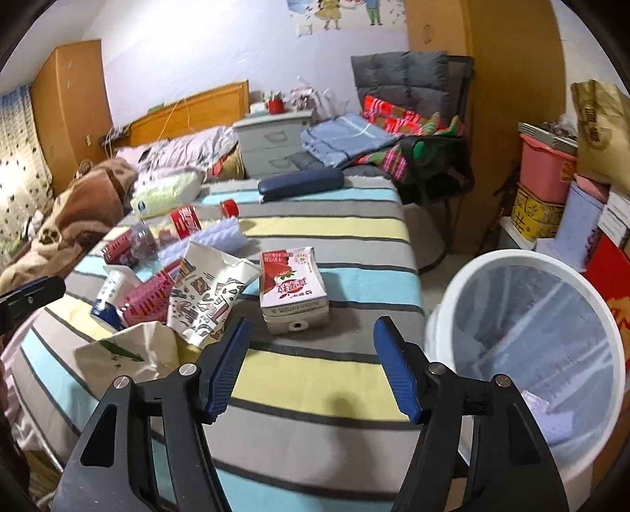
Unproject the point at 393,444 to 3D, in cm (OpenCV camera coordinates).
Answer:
(5.3, 11.4, 11.2)

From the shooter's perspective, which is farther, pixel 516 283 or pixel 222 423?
pixel 516 283

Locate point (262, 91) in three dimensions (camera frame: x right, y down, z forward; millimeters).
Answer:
(-298, -1084, 1262)

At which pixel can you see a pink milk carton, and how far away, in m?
[291, 286], 0.186 m

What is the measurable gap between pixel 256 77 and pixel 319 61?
417 millimetres

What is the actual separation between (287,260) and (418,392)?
165mm

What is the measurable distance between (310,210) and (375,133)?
551 millimetres

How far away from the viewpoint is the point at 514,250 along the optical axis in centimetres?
19.3

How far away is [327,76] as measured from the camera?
1.163m

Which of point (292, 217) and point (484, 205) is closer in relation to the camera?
point (292, 217)

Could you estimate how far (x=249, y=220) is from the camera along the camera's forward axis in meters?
0.347

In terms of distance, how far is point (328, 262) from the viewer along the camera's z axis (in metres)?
0.255

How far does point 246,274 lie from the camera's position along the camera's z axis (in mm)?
177

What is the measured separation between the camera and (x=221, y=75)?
3.943 ft

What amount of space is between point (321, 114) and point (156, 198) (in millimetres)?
1108

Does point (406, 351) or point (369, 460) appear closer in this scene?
point (406, 351)

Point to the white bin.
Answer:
(528,347)

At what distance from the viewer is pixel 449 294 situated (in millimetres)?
173

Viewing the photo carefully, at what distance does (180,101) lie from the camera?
1.246 metres
